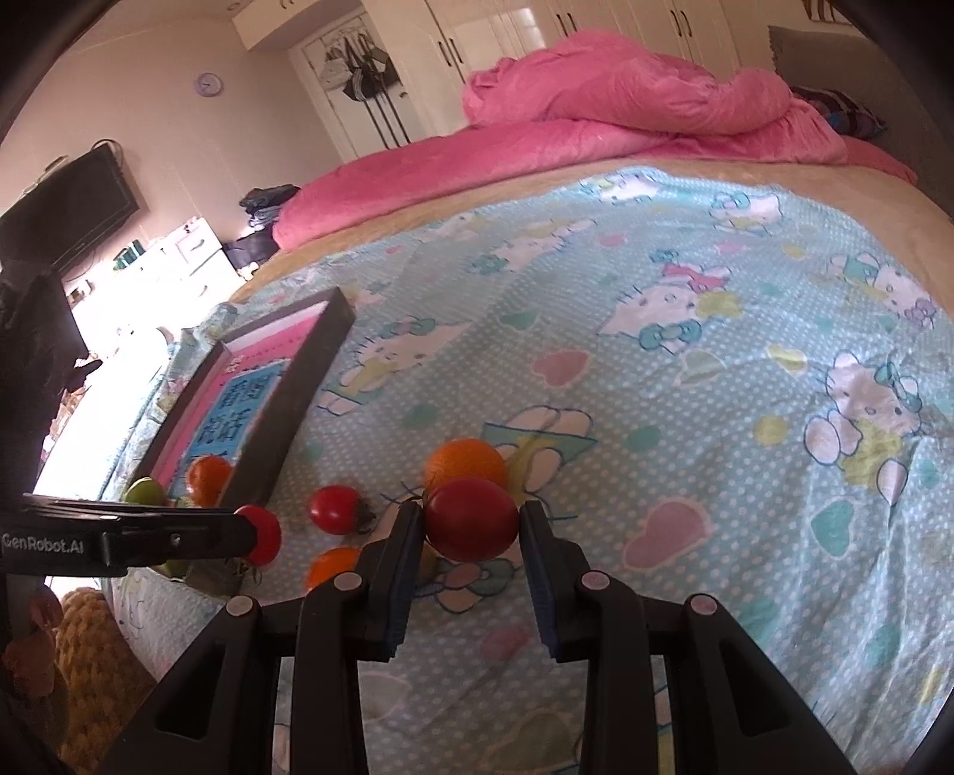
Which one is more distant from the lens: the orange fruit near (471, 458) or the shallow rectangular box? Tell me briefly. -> That's the shallow rectangular box.
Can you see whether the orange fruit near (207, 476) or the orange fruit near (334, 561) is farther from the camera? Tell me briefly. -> The orange fruit near (207, 476), I'd say.
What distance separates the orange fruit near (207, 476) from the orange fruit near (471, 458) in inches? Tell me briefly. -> About 8 inches apart.
